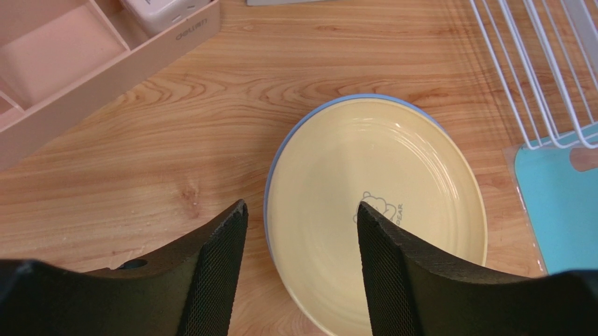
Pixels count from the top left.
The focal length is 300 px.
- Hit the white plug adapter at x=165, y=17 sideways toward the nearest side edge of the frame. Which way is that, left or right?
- Left.
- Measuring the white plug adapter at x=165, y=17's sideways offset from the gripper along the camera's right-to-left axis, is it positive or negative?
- Positive.
